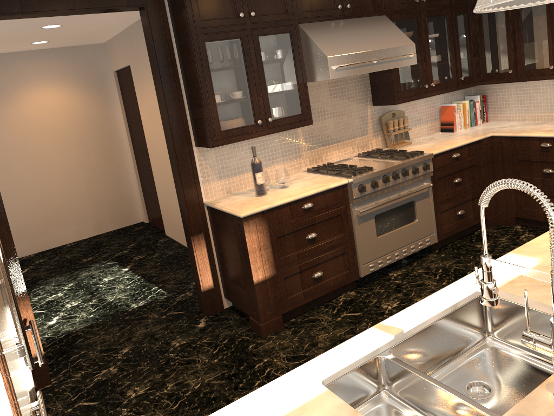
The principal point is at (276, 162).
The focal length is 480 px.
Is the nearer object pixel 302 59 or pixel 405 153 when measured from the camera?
pixel 302 59

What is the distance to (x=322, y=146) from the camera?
427 cm

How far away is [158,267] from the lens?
5039mm

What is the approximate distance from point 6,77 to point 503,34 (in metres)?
5.76

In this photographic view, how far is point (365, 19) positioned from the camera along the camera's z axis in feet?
13.2

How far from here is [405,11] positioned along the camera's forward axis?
14.1ft

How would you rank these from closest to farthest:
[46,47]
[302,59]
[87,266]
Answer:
[302,59] → [87,266] → [46,47]

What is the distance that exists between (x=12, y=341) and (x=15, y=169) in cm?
479

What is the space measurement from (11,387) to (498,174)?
14.5 feet

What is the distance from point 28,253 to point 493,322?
20.1 ft

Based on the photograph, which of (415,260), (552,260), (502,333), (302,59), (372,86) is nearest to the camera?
(552,260)

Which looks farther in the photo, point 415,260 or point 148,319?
point 415,260

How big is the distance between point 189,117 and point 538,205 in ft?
10.5

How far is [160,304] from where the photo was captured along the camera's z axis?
4151mm

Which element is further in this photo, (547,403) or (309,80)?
(309,80)

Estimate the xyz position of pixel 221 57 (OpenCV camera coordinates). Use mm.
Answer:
(-393, -748, 3386)

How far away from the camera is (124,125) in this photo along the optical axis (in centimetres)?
670

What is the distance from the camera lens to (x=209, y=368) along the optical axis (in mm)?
3081

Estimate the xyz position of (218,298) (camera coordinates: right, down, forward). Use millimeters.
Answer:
(-469, 1079, 3813)

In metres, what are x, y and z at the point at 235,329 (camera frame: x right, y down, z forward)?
(-0.31, 1.22, 3.52)

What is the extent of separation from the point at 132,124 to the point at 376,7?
3752 millimetres

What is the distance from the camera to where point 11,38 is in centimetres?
502

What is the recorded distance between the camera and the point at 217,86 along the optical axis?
3385 mm
